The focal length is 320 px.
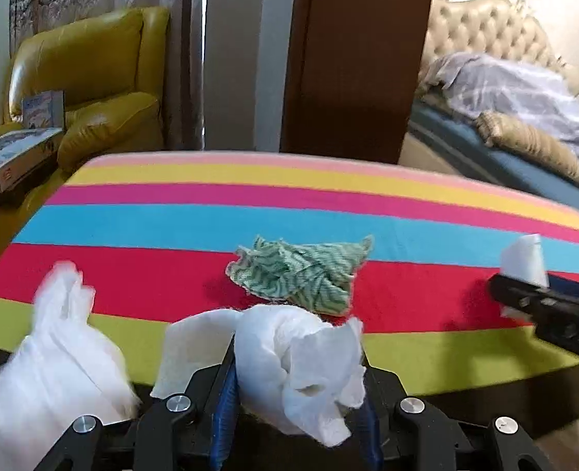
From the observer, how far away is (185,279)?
0.671 ft

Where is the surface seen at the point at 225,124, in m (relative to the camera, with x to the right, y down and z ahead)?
(-0.300, -0.526, 1.417)

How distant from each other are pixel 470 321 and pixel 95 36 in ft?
4.913

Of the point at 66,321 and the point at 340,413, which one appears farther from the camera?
the point at 66,321

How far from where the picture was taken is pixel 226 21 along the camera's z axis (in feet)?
3.658

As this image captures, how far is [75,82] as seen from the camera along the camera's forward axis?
100.1 cm

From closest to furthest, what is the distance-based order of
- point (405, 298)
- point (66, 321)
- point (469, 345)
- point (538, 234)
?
point (66, 321) → point (469, 345) → point (405, 298) → point (538, 234)

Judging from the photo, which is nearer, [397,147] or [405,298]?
[405,298]

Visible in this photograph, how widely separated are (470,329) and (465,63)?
1617 mm

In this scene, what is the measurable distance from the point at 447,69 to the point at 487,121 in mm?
401

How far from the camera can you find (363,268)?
8.86 inches

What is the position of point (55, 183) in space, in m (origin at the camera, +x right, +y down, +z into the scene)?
(-0.663, -0.165, 0.721)

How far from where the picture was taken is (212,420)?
69mm

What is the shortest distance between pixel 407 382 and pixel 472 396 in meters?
0.043

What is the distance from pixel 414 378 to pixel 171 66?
161.0 cm

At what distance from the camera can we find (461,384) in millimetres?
150

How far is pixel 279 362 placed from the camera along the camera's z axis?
0.295ft

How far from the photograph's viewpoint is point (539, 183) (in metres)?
0.872

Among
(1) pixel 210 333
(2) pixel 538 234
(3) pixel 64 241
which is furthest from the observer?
(2) pixel 538 234

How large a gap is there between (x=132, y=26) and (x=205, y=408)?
1468 mm

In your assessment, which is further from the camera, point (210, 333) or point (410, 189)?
point (410, 189)

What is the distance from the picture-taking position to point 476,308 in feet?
0.654

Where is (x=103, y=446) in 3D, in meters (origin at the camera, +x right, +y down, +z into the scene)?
(-0.047, 0.051, 0.056)
